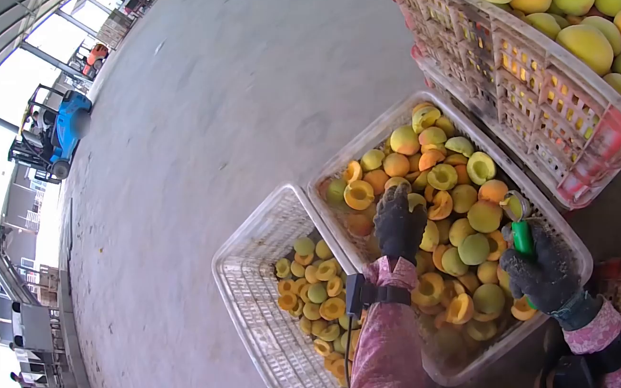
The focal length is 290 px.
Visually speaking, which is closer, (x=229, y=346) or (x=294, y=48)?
(x=229, y=346)

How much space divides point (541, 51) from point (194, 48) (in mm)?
2573

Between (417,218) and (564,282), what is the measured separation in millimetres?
299

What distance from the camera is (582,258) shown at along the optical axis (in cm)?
32.9

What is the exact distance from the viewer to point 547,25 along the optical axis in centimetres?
20.1

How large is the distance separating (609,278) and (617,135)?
0.473 m

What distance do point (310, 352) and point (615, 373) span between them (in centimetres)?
79.7

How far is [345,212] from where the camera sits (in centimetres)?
65.7

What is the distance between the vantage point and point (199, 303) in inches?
47.58

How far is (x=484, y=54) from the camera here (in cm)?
33.4

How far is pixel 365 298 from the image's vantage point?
1.369 feet

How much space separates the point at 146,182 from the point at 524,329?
7.329 feet

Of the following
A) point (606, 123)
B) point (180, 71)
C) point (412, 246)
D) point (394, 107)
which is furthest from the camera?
point (180, 71)

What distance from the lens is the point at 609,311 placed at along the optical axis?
15.3cm

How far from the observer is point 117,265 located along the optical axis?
6.411ft

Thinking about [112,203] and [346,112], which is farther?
[112,203]

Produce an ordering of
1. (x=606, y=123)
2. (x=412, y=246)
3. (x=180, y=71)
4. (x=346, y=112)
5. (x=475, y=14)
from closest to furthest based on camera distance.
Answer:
1. (x=606, y=123)
2. (x=475, y=14)
3. (x=412, y=246)
4. (x=346, y=112)
5. (x=180, y=71)

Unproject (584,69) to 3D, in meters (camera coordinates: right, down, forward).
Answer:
(0.237, -0.124, 0.160)

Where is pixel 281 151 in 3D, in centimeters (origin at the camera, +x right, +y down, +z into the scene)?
(-11.6, -16.8, 115.4)

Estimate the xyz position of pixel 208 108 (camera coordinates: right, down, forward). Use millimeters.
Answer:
(-629, -507, 1640)

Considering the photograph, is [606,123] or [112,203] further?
[112,203]

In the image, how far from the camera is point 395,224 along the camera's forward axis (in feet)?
1.556

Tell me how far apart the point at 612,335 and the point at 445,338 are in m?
0.375
